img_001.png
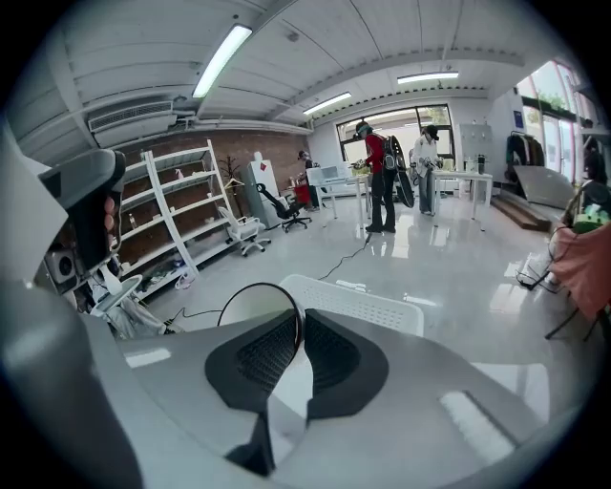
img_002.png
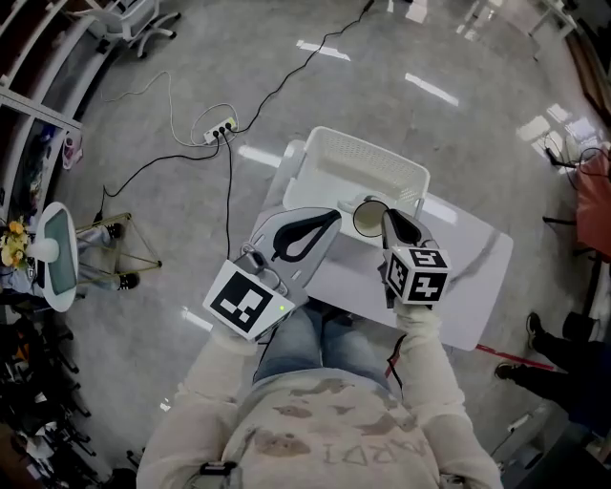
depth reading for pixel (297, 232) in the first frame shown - 2.74 m
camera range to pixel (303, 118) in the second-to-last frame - 3.75 m
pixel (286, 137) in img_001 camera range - 4.05 m
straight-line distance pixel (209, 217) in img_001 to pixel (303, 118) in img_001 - 4.04 m
